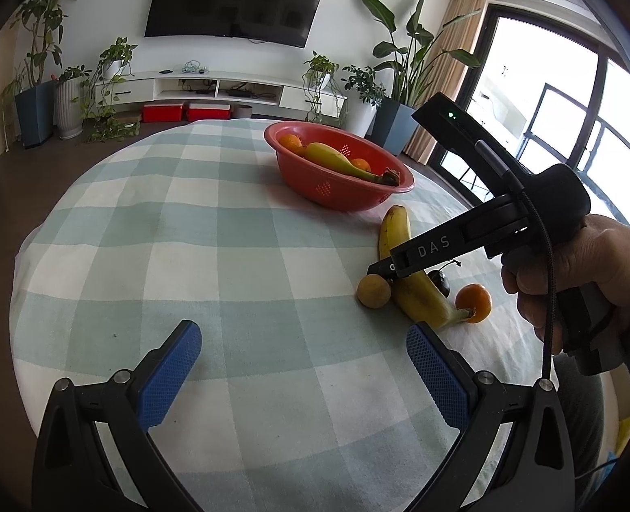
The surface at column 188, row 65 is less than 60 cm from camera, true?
No.
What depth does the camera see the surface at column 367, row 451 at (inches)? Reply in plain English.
The surface at column 367, row 451 lies at roughly 4.6 in from the camera.
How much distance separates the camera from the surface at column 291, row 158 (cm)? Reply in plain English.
The camera is separated from the surface at column 291, row 158 by 23.7 cm.
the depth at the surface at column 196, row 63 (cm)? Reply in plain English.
The camera is separated from the surface at column 196, row 63 by 145.1 cm.
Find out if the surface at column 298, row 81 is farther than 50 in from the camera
Yes.
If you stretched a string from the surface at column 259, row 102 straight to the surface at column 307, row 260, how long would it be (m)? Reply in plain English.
distance from the surface at column 259, row 102 to the surface at column 307, row 260 is roughly 1.916 m
